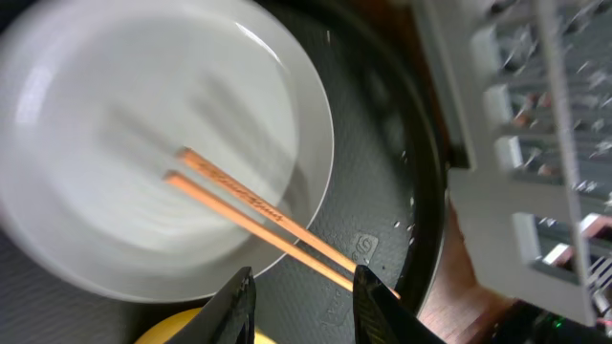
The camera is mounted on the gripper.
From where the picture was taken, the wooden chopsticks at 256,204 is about 18 centimetres away.
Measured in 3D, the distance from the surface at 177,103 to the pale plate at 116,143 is 4 centimetres.
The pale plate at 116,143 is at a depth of 18 centimetres.
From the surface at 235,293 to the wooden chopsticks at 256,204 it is 11 centimetres.
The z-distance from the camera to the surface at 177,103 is 19 centimetres.
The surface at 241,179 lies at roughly 22 centimetres from the camera.
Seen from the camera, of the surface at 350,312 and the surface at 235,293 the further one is the surface at 350,312.
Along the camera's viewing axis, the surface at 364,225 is 27 centimetres out.
